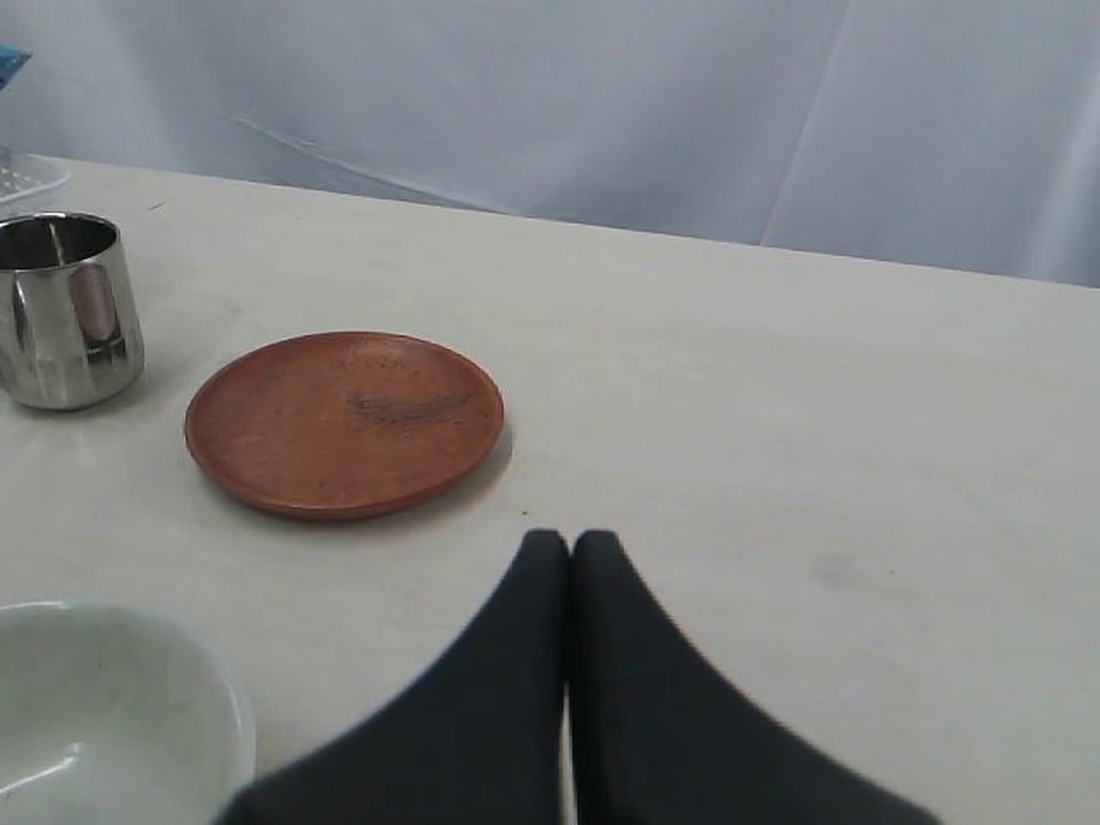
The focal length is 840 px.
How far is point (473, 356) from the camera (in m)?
0.50
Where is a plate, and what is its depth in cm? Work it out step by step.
Position in the image: (342, 423)
Endpoints: (184, 426), (504, 426)
Apparent span = 504 - 184 = 320 px
True span ~ 15.2 cm
Distance = focal length * true span / apparent span = 840 * 15.2 / 320 = 39.9 cm
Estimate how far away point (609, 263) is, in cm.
62.8
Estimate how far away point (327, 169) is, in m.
0.78
